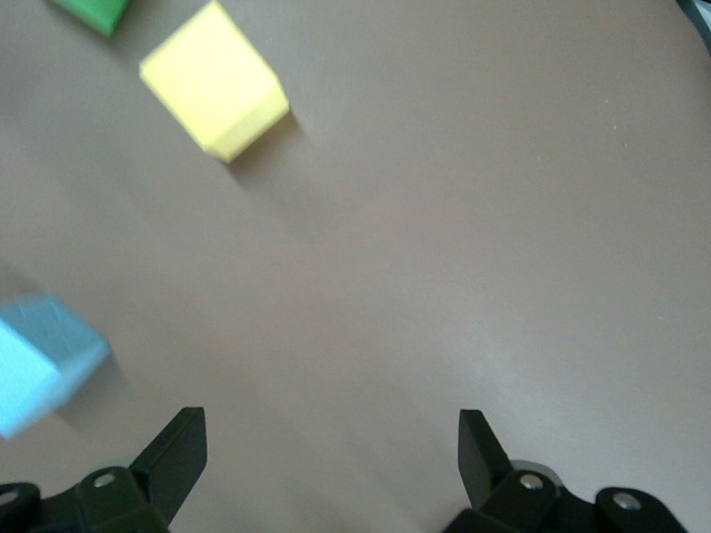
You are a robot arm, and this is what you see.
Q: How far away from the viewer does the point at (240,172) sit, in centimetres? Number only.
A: 32.8
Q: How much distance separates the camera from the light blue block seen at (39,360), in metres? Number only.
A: 0.278
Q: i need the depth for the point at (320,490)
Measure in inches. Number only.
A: 14.3
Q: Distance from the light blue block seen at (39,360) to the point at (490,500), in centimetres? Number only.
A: 29.9
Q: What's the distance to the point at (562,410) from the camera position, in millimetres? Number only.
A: 363
